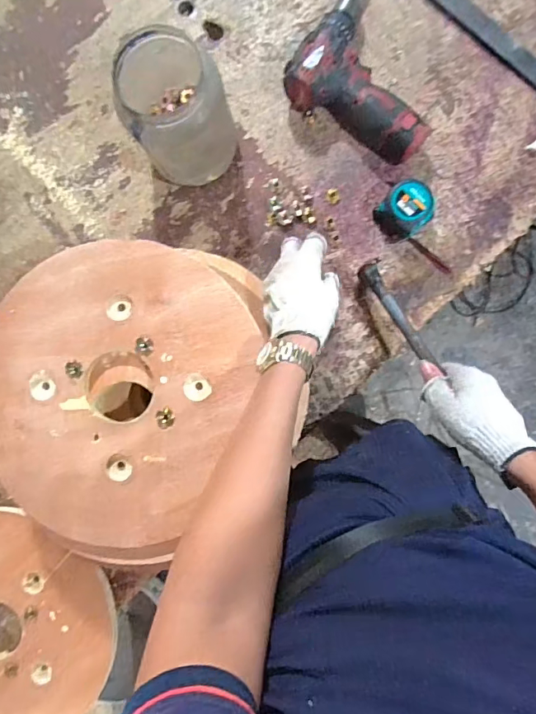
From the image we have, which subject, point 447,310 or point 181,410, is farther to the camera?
point 447,310

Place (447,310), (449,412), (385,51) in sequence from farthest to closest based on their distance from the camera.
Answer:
(447,310)
(385,51)
(449,412)

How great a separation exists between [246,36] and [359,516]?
621 millimetres

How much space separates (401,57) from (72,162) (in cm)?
46.2

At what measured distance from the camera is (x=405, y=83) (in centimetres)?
61.0

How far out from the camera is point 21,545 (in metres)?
0.624

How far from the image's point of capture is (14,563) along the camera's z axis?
2.054ft

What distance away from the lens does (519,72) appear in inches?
23.65

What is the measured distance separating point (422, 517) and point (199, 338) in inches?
10.81

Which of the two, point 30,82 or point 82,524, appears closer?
point 82,524

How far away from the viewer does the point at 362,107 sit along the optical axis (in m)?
0.572

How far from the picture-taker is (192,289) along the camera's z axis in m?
0.493

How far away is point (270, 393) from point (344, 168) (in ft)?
1.166

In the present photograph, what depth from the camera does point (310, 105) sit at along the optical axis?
23.06 inches

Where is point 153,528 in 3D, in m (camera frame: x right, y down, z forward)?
(-0.121, 0.182, 0.493)

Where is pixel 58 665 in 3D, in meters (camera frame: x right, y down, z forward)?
(-0.284, 0.420, 0.631)

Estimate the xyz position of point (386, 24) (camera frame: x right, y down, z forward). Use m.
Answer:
(0.155, -0.436, 0.608)

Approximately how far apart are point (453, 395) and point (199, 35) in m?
0.573

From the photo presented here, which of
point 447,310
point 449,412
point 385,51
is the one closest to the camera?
point 449,412

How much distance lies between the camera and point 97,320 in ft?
1.633

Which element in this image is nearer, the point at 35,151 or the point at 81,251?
the point at 81,251

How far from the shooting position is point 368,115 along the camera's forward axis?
57.5 cm

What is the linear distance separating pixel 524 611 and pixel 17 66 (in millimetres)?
822
